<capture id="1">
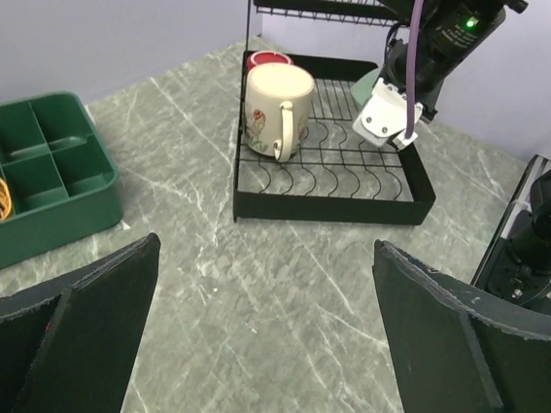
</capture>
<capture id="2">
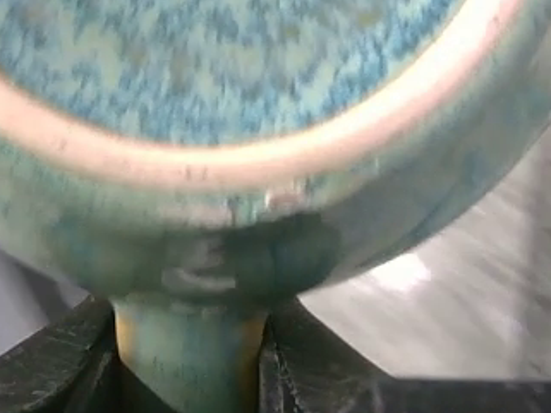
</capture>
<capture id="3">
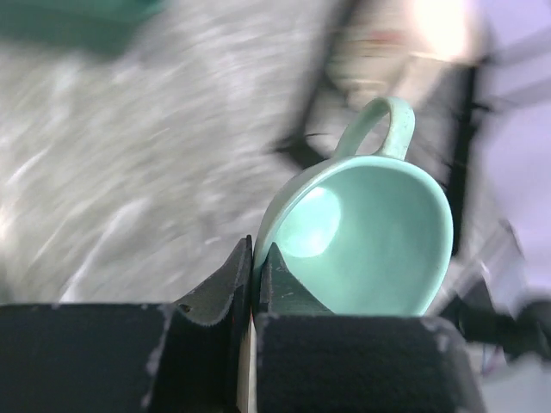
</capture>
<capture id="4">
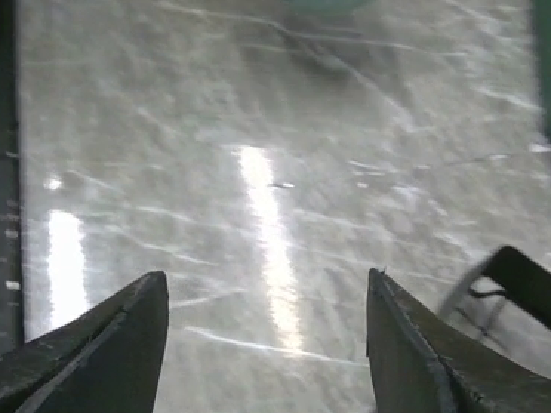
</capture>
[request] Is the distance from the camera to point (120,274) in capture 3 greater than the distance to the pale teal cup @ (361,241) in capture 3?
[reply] Yes.
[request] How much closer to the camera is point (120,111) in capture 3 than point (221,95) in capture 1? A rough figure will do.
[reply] 0.49 m.
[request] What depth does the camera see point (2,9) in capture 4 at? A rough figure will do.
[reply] Approximately 0.50 m.
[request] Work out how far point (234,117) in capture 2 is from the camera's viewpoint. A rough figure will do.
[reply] Approximately 0.08 m.
